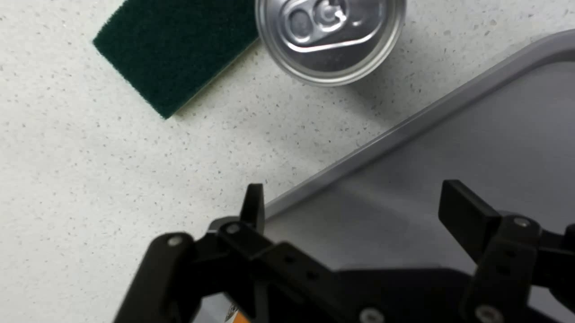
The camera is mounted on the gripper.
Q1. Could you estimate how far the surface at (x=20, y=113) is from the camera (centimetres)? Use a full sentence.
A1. The distance between the lens and the surface at (x=20, y=113) is 26.7 cm.

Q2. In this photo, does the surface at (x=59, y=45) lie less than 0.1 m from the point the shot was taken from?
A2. no

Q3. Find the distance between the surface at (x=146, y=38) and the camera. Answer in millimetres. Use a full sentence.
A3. From the lens, the surface at (x=146, y=38) is about 214 mm away.

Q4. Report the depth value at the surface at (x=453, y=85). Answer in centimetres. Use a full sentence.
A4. The surface at (x=453, y=85) sits 22.4 cm from the camera.

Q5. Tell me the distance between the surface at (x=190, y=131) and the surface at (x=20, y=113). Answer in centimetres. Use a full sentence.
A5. As the crow flies, the surface at (x=190, y=131) to the surface at (x=20, y=113) is 14.2 cm.

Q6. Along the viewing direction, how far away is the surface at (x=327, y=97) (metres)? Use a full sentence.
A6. The distance from the camera to the surface at (x=327, y=97) is 0.236 m.

